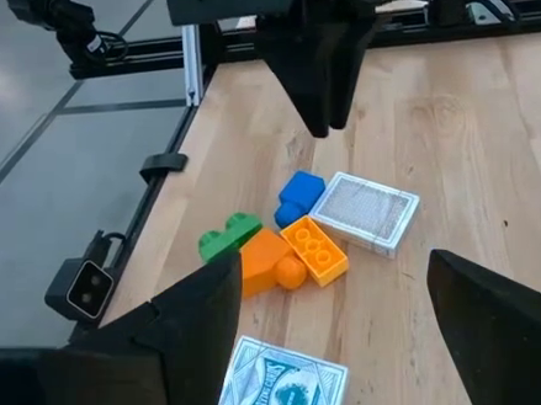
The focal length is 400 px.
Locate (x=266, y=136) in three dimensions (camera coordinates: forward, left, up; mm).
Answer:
(510, 4, 85)

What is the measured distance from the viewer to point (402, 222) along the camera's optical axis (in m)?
0.356

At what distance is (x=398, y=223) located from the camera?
356 mm

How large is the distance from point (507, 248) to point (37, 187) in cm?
216.8

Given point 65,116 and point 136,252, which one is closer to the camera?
point 136,252

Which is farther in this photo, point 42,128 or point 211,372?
point 42,128

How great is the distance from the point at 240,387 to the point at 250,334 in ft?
0.170

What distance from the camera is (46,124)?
2.399 metres

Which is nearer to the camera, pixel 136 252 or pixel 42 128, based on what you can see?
pixel 136 252

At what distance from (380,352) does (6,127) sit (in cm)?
280.8

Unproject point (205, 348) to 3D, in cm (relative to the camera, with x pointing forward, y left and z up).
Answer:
(7.7, 1.2, -2.8)

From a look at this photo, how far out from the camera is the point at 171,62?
0.673 meters

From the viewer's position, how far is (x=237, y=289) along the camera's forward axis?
9.8 cm

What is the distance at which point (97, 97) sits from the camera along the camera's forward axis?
2.460 m

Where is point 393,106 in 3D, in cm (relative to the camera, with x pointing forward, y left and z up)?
(48.8, -15.5, 12.1)

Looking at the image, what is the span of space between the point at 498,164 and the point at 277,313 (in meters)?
0.271

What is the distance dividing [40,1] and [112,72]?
14.3cm

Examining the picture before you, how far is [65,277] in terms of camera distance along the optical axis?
36.8cm

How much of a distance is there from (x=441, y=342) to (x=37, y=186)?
7.100 ft

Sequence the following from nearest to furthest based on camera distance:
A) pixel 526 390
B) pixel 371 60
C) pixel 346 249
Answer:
1. pixel 526 390
2. pixel 346 249
3. pixel 371 60

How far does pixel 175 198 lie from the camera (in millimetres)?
476

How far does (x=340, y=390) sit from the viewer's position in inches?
11.01

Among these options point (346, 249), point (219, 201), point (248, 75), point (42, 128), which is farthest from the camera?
point (42, 128)
